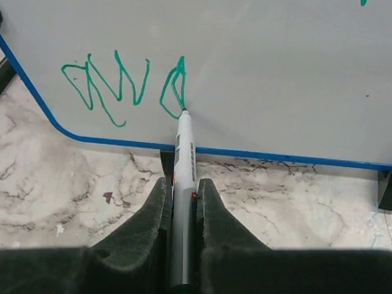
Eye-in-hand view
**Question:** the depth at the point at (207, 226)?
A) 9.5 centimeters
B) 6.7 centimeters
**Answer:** A) 9.5 centimeters

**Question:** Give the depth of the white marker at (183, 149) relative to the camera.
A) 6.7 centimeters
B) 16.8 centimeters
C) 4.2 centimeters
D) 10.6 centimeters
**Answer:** B) 16.8 centimeters

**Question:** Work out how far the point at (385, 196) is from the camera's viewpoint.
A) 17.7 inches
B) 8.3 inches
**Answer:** B) 8.3 inches

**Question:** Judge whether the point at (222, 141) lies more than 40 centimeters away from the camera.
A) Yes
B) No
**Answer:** B) No

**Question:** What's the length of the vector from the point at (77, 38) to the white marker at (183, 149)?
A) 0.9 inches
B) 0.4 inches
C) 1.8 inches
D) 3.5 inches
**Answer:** D) 3.5 inches

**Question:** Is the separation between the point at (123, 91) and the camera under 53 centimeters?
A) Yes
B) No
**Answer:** A) Yes

